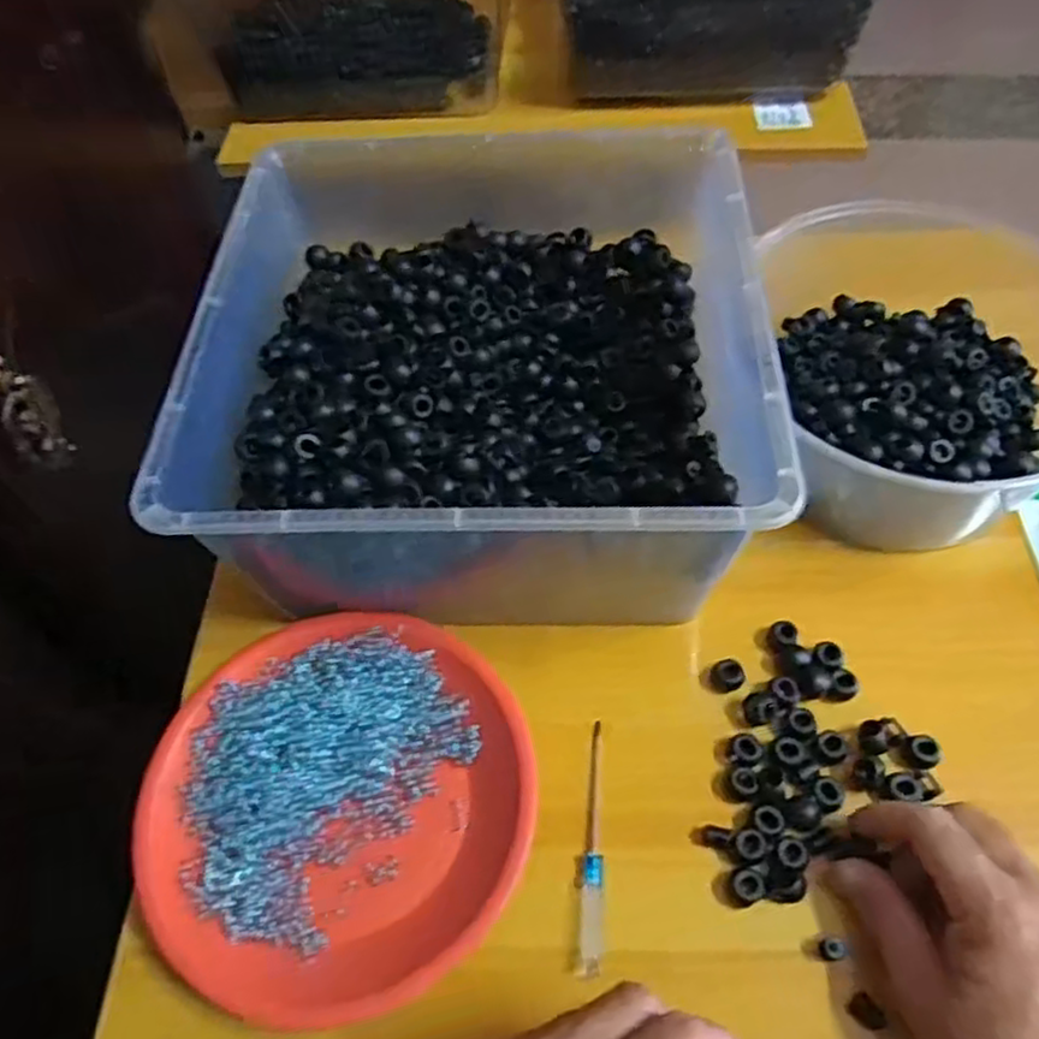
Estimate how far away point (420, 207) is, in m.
0.430
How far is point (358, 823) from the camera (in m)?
0.414
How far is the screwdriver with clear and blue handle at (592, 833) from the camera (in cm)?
41.8
